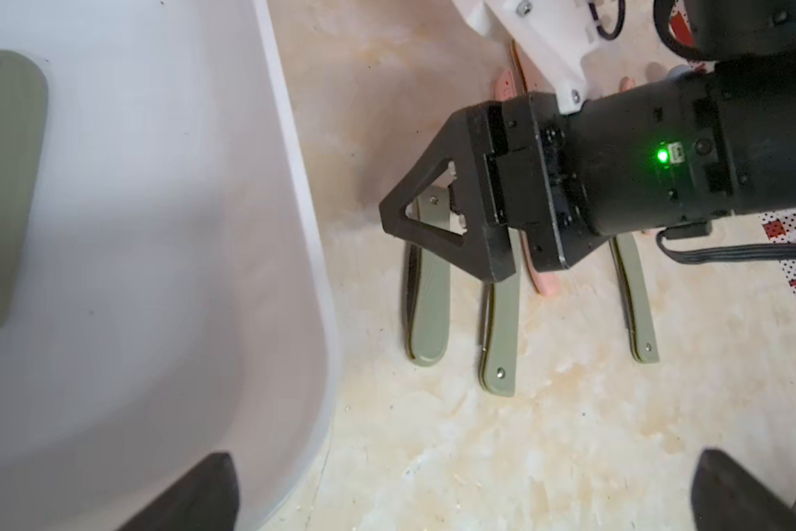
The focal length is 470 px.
Measure the gap from the fingertips to the white box @ <294, 160>. A rough figure will do.
5 in.
